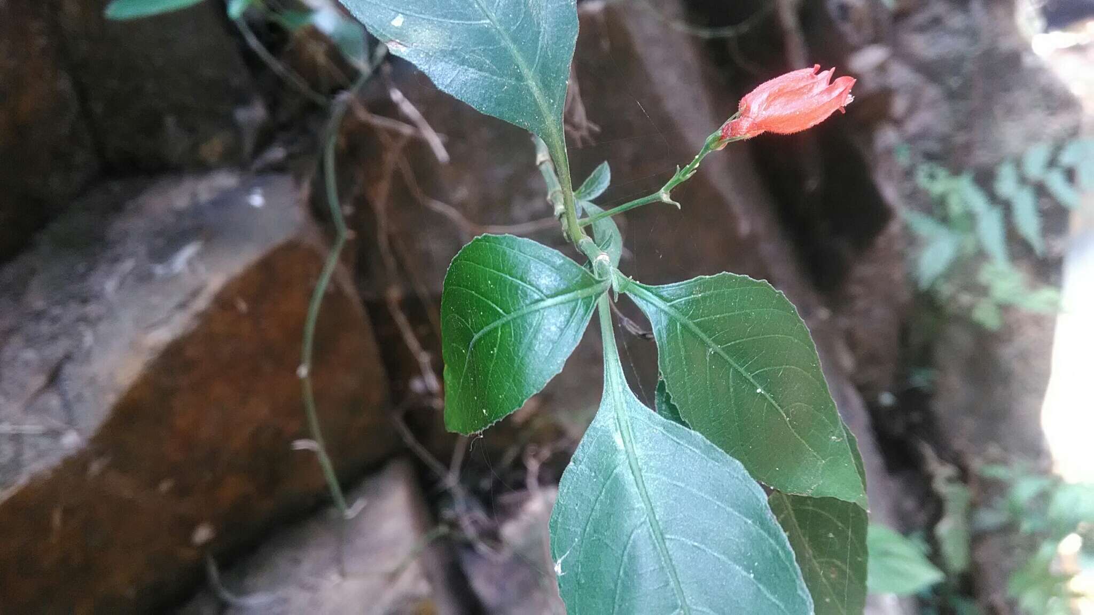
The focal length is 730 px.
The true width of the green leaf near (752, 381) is 0.04 metres.
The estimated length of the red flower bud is 0.03 metres.
